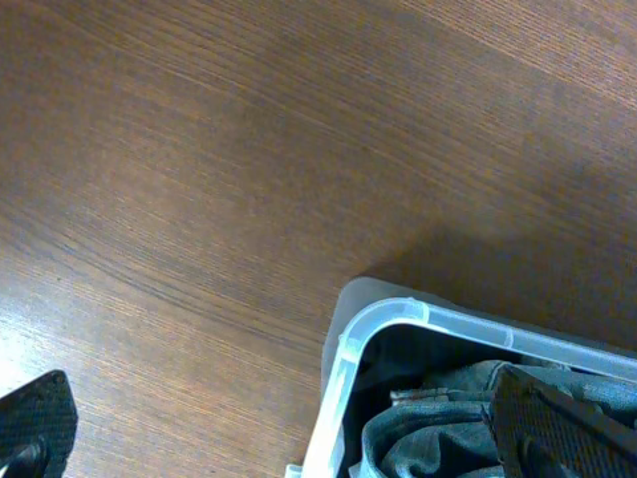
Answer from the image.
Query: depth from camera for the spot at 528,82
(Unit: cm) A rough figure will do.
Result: 33 centimetres.
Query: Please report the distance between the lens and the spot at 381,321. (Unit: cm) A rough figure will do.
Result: 20 centimetres, roughly.
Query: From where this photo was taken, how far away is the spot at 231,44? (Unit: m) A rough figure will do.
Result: Roughly 0.31 metres from the viewpoint.
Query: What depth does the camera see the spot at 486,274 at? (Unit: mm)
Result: The depth is 345 millimetres.
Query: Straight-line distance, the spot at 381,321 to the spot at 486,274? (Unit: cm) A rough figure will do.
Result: Straight line: 18 centimetres.
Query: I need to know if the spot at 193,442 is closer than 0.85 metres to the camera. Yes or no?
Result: yes
